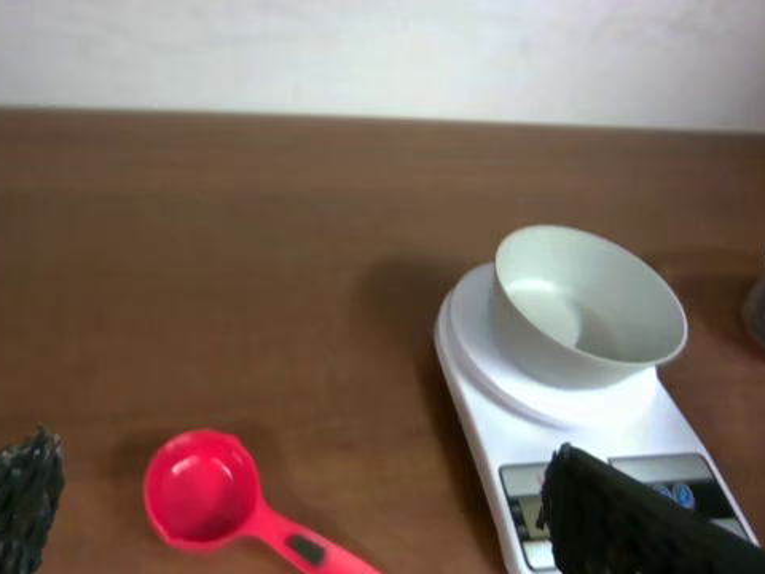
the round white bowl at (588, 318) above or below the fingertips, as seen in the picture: Above
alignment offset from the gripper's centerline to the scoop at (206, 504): 0.06 m to the left, then 0.16 m down
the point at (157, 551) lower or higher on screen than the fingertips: Lower
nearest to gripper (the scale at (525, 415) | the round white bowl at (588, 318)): The scale
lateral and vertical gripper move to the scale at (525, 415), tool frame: 0.13 m to the right, then 0.14 m down
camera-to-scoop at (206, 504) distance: 0.28 m
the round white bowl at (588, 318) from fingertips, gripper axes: 0.20 m to the right, then 0.11 m down, then 0.25 m forward
